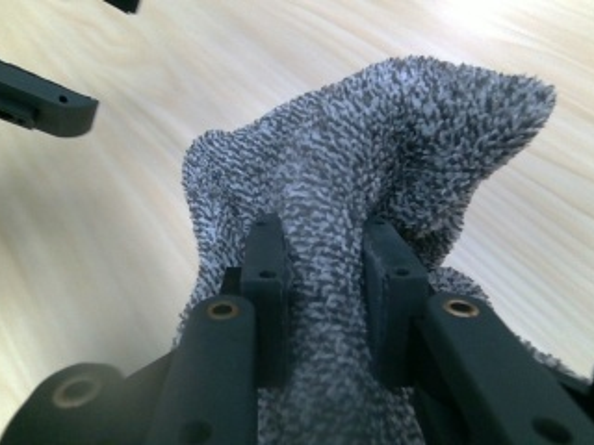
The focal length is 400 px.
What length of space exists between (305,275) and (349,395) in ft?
0.074

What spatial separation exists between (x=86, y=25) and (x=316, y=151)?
344 mm

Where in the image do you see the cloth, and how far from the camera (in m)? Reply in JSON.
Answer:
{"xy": [372, 167], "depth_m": 0.089}

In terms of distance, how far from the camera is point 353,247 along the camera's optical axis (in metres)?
0.081

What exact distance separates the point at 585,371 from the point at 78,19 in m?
0.426

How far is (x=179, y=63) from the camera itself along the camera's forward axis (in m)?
0.295

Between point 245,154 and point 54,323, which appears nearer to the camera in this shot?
point 245,154

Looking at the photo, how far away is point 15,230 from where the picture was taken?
0.252 meters

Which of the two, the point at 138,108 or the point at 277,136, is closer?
the point at 277,136

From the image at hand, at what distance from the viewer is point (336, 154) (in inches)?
3.42

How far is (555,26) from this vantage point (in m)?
0.252

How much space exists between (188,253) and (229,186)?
5.59 inches

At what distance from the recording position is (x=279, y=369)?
0.070 m

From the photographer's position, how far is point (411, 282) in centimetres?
6.8

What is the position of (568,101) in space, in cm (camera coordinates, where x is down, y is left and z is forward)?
(-6.8, -15.1, 22.9)

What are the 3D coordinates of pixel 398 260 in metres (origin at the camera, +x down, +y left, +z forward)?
(0.007, -0.018, 0.073)

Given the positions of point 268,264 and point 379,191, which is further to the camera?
point 379,191

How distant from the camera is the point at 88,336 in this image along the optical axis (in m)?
0.214
